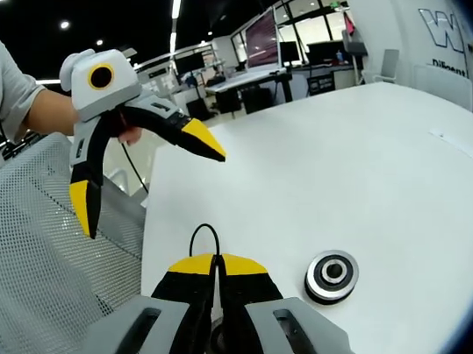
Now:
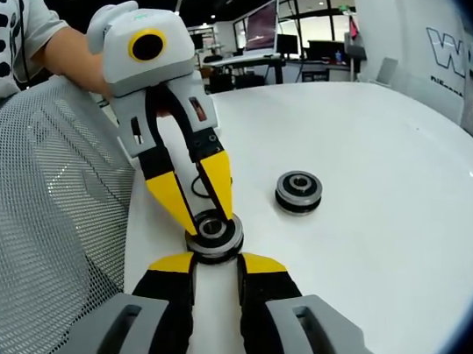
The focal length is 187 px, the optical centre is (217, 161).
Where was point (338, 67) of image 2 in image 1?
[341, 68]
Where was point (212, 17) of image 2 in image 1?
[209, 33]
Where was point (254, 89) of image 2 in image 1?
[260, 112]
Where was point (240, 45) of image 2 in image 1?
[241, 58]
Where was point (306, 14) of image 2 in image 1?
[300, 17]
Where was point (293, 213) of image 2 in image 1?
[324, 303]
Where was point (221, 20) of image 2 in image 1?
[219, 36]
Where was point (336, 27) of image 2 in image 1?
[332, 25]
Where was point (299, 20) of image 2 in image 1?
[294, 24]
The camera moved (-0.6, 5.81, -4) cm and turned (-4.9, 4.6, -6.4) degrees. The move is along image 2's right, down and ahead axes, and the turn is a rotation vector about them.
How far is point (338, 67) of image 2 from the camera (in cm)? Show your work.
In image 1: (341, 68)
Lens distortion: too large to triangulate
Depth ≈ 155.0 cm
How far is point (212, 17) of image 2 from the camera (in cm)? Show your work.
In image 1: (209, 33)
Lens distortion: too large to triangulate
Depth ≈ 370.6 cm
